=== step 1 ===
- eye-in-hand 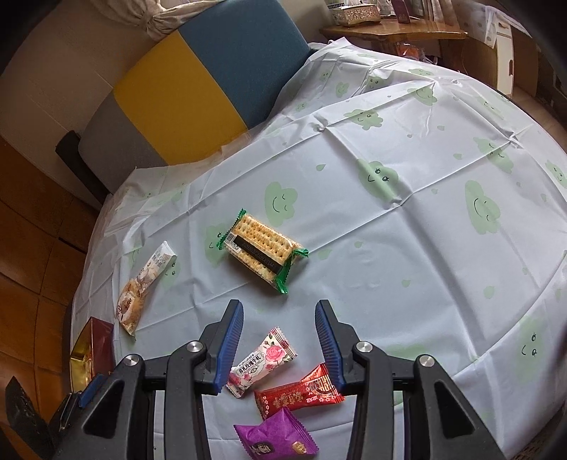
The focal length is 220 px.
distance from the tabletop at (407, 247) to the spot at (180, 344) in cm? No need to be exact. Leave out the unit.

28

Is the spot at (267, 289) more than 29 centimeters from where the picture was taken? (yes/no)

No

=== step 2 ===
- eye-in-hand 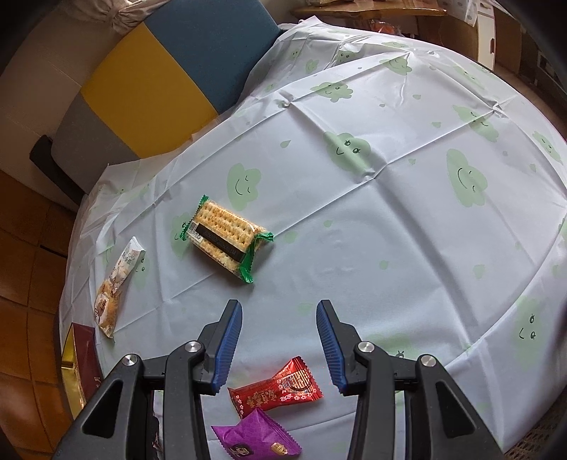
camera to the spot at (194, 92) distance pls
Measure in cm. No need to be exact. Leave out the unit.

60

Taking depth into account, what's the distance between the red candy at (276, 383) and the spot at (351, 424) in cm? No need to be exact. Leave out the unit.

7

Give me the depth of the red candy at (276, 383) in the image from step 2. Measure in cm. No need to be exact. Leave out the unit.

14

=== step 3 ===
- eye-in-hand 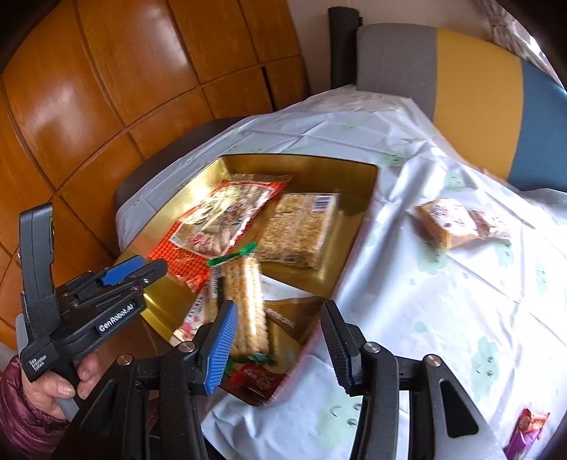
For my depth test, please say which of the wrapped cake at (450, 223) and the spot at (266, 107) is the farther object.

spot at (266, 107)

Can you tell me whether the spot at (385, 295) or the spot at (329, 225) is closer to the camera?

spot at (385, 295)

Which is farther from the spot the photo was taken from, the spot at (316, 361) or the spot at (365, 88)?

spot at (365, 88)

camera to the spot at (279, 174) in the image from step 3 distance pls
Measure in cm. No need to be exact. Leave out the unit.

33

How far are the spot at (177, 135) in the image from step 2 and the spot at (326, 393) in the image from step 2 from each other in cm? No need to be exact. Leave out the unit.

91

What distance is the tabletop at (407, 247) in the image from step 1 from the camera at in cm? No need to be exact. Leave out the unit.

17

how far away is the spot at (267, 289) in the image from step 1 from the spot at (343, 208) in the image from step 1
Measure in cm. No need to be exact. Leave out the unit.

12

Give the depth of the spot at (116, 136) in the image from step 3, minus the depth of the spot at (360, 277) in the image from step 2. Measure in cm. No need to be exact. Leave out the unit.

42

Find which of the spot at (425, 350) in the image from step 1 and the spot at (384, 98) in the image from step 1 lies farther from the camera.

spot at (384, 98) in the image from step 1

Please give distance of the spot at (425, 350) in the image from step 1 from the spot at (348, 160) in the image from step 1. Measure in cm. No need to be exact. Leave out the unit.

22

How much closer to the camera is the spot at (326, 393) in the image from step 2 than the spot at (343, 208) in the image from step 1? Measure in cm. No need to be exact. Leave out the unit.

9

